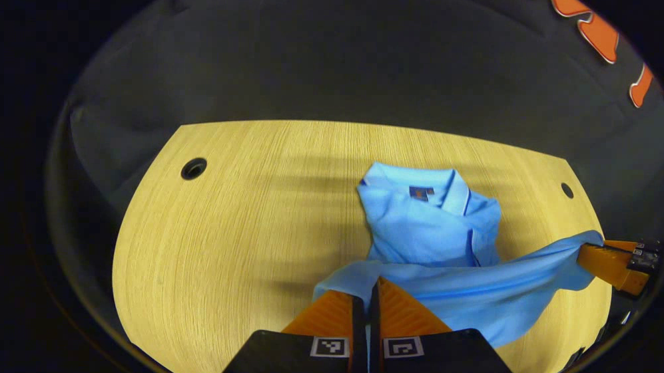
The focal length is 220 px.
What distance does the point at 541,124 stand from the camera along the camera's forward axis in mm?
301

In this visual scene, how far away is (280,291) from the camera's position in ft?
0.731

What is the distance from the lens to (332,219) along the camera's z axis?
0.291 metres

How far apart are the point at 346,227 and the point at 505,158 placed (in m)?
0.424

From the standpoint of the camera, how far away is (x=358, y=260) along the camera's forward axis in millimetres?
252

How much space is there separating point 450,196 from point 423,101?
0.203m

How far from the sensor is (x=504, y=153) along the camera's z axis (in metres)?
0.387

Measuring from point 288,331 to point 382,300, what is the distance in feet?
0.189

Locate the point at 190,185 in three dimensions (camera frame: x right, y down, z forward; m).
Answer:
(-0.260, -0.003, 0.327)

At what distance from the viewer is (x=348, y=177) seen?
340 millimetres

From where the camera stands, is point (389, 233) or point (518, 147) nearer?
point (389, 233)

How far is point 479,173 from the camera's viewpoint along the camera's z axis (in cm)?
35.0

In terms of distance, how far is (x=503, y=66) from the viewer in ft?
0.702

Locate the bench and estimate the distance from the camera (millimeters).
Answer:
[240,225], 284 millimeters

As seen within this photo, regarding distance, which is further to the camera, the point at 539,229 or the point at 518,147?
the point at 518,147

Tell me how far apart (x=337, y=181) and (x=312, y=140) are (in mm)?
114

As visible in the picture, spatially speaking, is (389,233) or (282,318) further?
(389,233)

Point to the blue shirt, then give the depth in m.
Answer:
(429, 225), 0.270 m

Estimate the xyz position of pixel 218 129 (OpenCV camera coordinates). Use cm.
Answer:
(-25.5, -14.1, 41.0)
